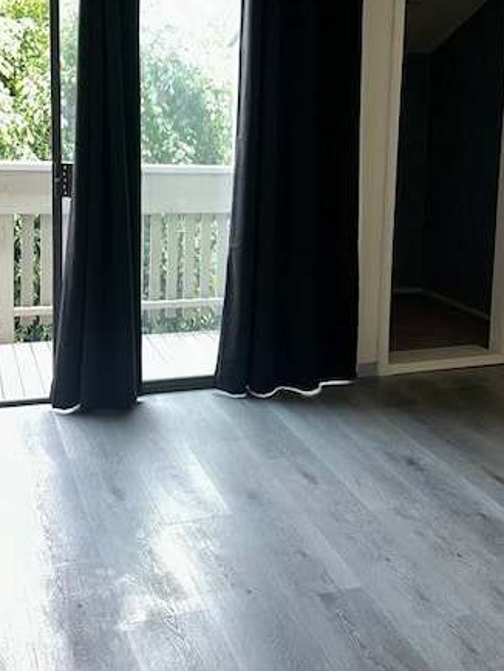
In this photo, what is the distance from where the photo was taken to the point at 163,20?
12.8 feet

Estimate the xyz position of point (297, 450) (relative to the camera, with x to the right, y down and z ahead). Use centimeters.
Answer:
(18, 45, 359)

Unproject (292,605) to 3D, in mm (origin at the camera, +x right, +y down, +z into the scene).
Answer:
(116, 720, 2509)

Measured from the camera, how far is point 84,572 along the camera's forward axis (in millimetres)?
2699

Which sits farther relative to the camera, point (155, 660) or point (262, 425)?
point (262, 425)

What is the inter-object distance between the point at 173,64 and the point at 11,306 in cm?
183

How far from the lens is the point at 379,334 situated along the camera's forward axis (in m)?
4.56

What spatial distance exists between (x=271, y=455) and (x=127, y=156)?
53.7 inches

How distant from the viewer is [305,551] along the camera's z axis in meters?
2.80

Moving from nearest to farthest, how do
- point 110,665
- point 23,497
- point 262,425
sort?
point 110,665
point 23,497
point 262,425

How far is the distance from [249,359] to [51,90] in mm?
1468

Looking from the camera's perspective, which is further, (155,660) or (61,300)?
(61,300)

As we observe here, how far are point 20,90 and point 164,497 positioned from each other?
11.3 feet

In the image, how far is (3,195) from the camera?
4.87m

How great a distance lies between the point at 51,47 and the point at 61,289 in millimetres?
1036

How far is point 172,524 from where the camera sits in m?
2.98

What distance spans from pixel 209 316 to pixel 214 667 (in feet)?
7.56

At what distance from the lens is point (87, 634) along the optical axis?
7.85ft

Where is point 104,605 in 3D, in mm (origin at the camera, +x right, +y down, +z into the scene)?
(-385, 709, 2526)

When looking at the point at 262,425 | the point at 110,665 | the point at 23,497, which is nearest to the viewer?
the point at 110,665

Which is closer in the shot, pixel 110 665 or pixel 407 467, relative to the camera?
pixel 110 665

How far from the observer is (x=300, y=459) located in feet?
11.5

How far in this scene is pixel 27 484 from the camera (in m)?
3.30
